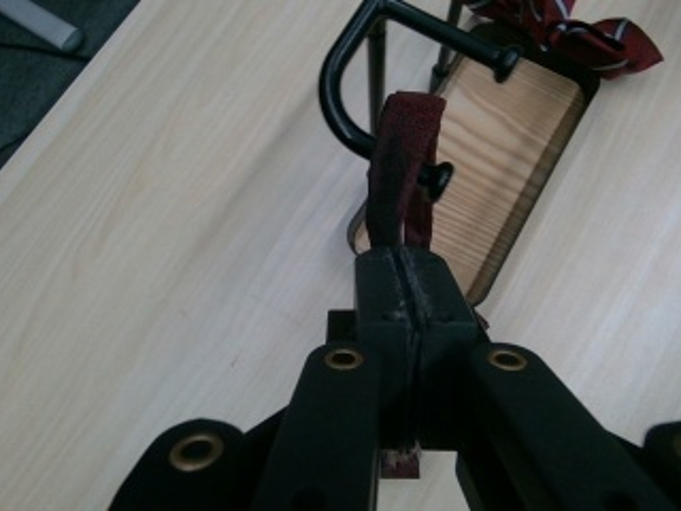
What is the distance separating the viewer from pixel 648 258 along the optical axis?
307mm

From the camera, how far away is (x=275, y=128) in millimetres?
363

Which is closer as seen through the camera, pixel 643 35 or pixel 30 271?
pixel 643 35

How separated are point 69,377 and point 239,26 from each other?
1.005 feet

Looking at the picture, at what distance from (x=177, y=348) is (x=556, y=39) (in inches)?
13.13

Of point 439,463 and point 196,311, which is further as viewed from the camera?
point 196,311

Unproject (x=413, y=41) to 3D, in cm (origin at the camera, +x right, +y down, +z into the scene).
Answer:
(5.9, -17.2, 36.9)

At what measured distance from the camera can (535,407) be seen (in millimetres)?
62

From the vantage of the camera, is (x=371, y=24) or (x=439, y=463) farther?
(x=439, y=463)

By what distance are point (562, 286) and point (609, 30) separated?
20.0cm

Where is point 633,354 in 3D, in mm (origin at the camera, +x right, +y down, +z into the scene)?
(191, 65, 293)

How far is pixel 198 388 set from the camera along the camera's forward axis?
1.053ft

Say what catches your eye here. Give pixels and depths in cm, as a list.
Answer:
- peg knob (437, 177): 12.9 cm
- dark red strap (401, 160): 11.8 cm

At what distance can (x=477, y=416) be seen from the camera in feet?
0.233

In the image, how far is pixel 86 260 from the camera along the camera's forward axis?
0.355 meters

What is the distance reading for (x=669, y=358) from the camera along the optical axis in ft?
0.952

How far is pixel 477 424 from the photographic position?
0.241ft

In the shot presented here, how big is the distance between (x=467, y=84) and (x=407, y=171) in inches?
10.17
